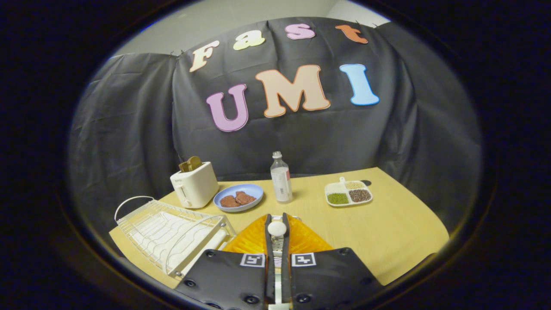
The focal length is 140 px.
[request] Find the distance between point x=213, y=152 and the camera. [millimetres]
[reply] 886
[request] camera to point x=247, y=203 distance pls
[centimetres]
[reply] 47.4
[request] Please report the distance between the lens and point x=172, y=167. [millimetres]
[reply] 899
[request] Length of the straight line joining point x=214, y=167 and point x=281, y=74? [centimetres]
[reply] 81.1
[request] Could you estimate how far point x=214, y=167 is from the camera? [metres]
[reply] 0.916
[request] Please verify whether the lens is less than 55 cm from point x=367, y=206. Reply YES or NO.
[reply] YES
